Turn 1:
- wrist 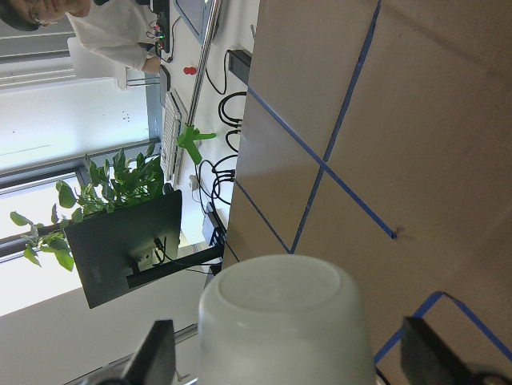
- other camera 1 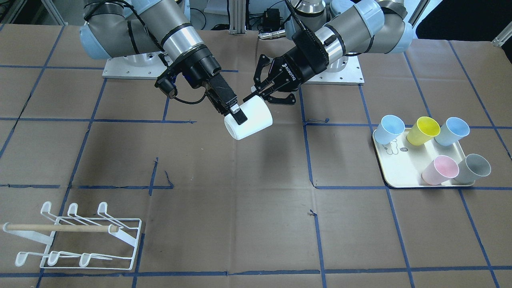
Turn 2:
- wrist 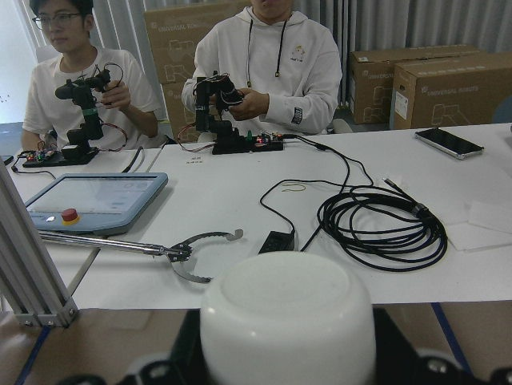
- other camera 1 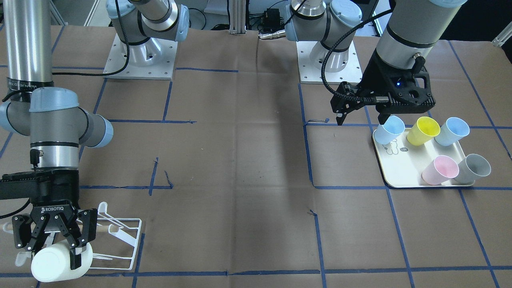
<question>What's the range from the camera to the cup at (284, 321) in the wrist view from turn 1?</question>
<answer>120 mm.</answer>
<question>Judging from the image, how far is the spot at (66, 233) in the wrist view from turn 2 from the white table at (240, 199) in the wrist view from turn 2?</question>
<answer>approx 354 mm</answer>
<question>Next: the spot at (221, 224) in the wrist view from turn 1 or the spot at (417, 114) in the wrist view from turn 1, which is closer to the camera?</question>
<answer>The spot at (417, 114) in the wrist view from turn 1, I think.</answer>
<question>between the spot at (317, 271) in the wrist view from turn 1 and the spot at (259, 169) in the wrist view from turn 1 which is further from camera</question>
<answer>The more distant is the spot at (259, 169) in the wrist view from turn 1.</answer>
